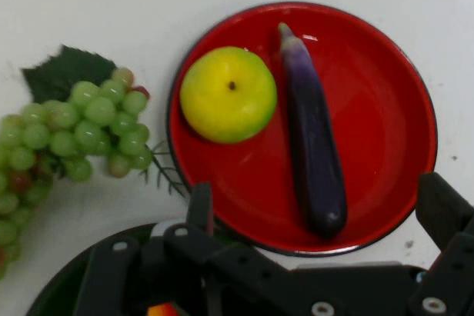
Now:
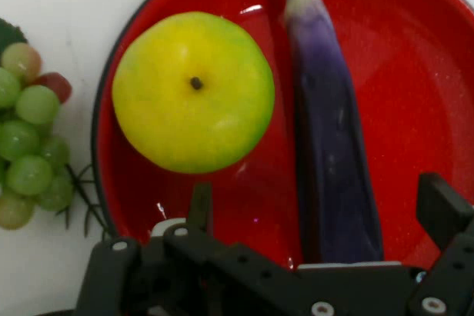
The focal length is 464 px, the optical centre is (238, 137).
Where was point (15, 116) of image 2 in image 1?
[122, 109]
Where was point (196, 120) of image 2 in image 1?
[233, 105]
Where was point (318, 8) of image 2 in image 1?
[300, 45]
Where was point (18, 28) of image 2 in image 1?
[112, 61]
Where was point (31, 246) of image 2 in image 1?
[124, 194]
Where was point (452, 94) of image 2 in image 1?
[387, 99]
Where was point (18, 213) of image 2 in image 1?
[123, 167]
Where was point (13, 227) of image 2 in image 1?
[119, 176]
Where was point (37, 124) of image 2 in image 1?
[134, 114]
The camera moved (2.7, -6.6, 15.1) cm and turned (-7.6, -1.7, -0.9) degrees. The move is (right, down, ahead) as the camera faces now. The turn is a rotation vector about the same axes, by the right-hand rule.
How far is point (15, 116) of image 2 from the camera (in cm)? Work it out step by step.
In image 1: (122, 109)
Lens distortion: small
Without the rotation = (122, 109) rotated by (7.6, 1.7, 0.9) degrees = (136, 45)
Parallax in x = 136 - 15 = 121 px
Pixels from centre = 136 - 238 = -102 px
Depth = (focal length * move right - pixels from centre * move ahead) / parallax = (464 * 2.7 - (-102) * 15.1) / 121 = (1252.8 - (-1540.2)) / 121 = 2793 / 121 = 23.1 cm
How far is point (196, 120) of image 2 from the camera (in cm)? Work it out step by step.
In image 1: (233, 105)
Lens distortion: small
Without the rotation = (233, 105) rotated by (7.6, 1.7, 0.9) degrees = (248, 42)
Parallax in y = 42 - 120 = -78 px
Pixels from centre = 42 - 137 = -95 px
Depth = (focal length * move down - pixels from centre * move ahead) / parallax = (464 * (-6.6) - (-95) * 15.1) / (-78) = (-3062.4 - (-1434.5)) / (-78) = -1627.9 / (-78) = 20.9 cm
